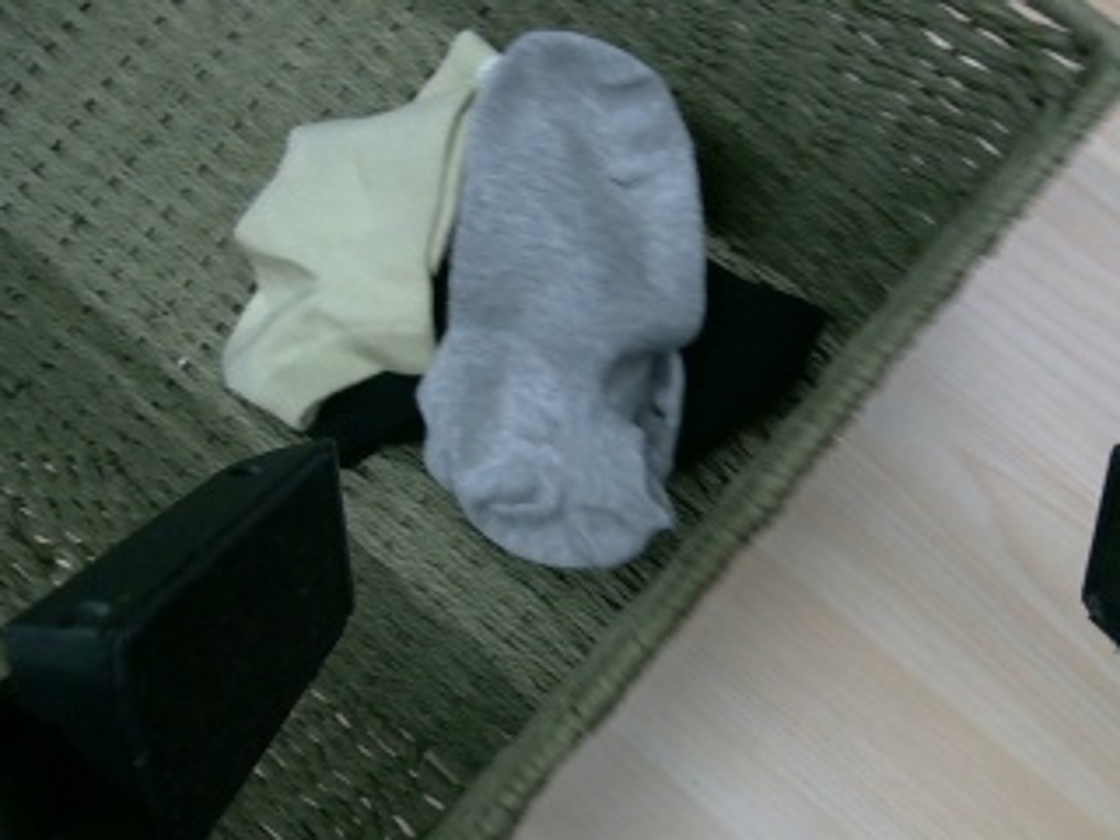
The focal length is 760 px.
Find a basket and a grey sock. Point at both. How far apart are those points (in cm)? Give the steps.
Basket: at (890, 117), depth ≈ 21.9 cm
Grey sock: at (551, 393), depth ≈ 22.2 cm
Difference in the image plane ≈ 12.7 cm
Depth difference = 22.2 - 21.9 = 0.3 cm
Straight-line distance = sqrt(difference in the image plane^2 + depth difference^2) = sqrt(12.7^2 + 0.3^2) = 12.7 cm
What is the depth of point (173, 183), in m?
0.29
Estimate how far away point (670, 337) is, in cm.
21.9
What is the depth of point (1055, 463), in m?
0.26
